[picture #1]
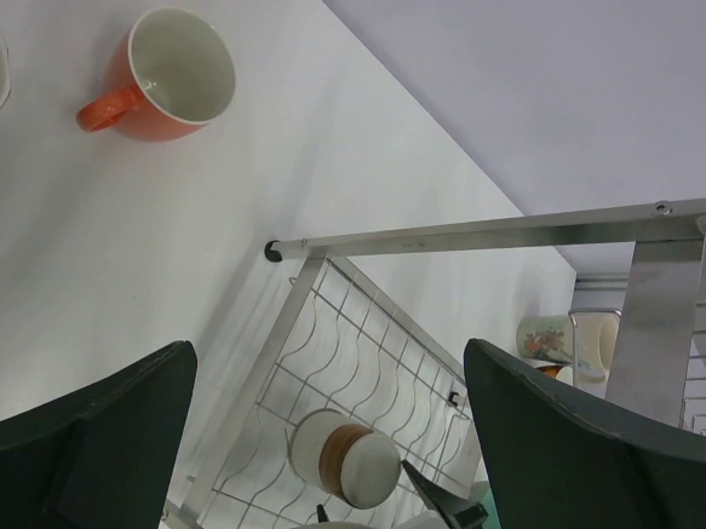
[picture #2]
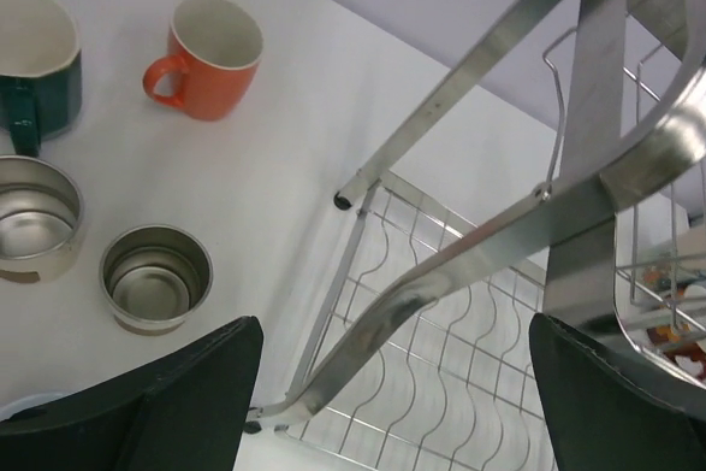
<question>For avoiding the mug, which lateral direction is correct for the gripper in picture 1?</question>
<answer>right</answer>
